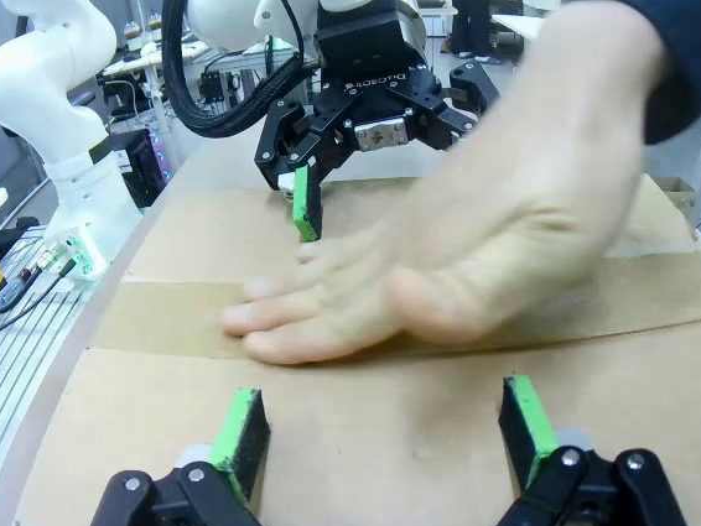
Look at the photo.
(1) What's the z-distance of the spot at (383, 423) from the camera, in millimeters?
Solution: 145 mm
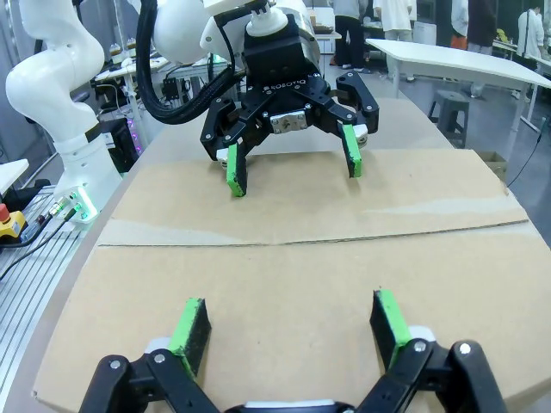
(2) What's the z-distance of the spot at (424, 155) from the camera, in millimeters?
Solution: 272 mm
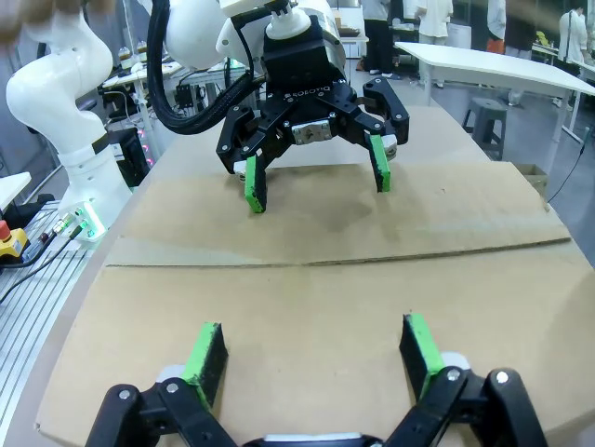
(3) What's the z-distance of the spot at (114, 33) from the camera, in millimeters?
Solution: 3577 mm
